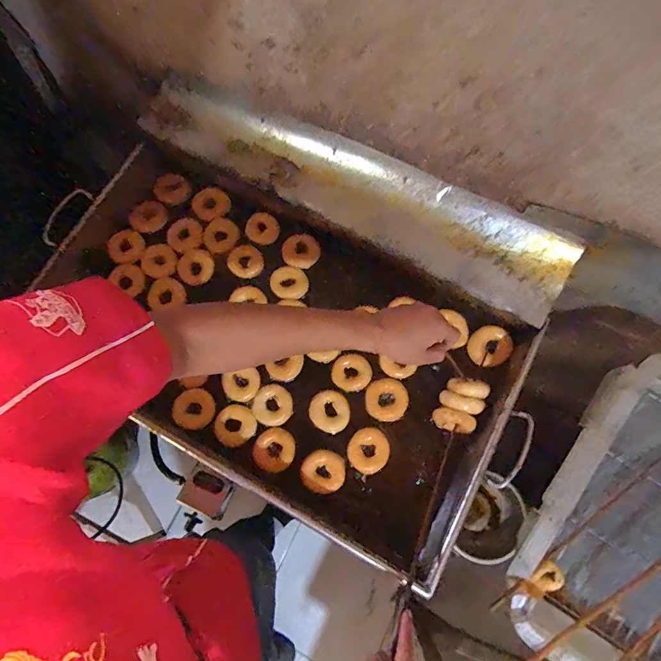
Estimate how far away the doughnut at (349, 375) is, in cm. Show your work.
Endpoints: (330, 373), (372, 373)
Physical span ≈ 7.8 cm
Span in the image = 372 − 330 = 42 px
Focal length ≈ 410 px
Depth = focal length × physical span / span in the image = 410 × 7.8 / 42 = 76.1 cm
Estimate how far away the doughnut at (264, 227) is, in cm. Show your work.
Endpoints: (244, 229), (279, 229)
Physical span ≈ 7.0 cm
Span in the image = 279 − 244 = 35 px
Depth = focal length × physical span / span in the image = 410 × 7.0 / 35 = 82.0 cm
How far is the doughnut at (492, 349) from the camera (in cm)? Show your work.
Endpoints: (466, 346), (513, 346)
Physical span ≈ 8.6 cm
Span in the image = 513 − 466 = 47 px
Depth = focal length × physical span / span in the image = 410 × 8.6 / 47 = 75.0 cm
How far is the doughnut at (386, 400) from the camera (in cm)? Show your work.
Endpoints: (387, 377), (387, 422)
Physical span ≈ 8.2 cm
Span in the image = 422 − 377 = 45 px
Depth = focal length × physical span / span in the image = 410 × 8.2 / 45 = 74.7 cm
